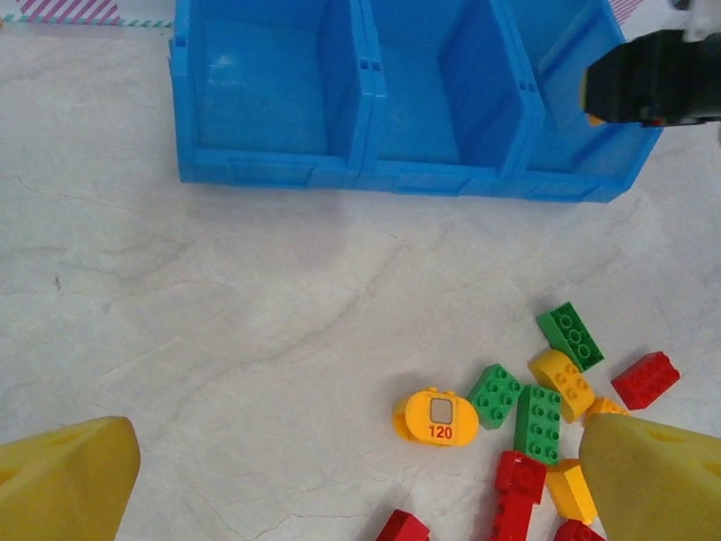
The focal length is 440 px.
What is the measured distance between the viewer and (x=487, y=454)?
1.252ft

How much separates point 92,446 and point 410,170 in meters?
0.365

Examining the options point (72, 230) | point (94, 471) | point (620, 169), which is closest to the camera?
point (94, 471)

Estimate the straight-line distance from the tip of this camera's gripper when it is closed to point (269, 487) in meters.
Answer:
0.275

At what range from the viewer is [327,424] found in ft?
1.170

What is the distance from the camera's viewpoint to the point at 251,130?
440 millimetres

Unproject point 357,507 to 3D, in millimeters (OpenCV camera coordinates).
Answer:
(3, 182, 339)

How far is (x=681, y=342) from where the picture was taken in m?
0.486

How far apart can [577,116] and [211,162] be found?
16.90 inches

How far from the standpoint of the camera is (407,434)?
358mm

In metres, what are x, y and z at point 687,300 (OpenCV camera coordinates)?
(0.391, 0.033, 0.512)

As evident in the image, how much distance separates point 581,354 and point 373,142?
285 mm

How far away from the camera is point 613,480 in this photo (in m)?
0.082

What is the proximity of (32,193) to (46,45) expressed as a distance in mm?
163

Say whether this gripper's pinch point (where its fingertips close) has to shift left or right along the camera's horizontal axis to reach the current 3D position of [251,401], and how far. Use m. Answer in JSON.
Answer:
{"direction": "left", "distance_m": 0.082}

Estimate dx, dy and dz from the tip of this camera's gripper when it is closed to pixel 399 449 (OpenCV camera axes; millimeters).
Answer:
(37, 111, 271)

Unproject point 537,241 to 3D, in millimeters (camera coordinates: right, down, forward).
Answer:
(203, -33, 486)

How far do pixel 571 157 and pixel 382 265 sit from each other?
0.296m

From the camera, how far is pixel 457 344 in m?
0.414

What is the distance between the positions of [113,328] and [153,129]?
19.4 cm

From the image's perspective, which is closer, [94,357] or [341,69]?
[94,357]

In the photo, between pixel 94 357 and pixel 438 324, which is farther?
pixel 438 324

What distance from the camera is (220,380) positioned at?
13.71 inches

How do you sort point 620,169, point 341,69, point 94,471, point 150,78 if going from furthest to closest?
point 620,169, point 150,78, point 341,69, point 94,471

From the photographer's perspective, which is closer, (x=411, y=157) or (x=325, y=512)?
(x=325, y=512)

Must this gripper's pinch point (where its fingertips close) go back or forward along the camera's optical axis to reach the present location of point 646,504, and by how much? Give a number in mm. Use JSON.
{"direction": "back", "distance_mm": 19}

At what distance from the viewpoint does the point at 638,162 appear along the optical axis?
0.454 m
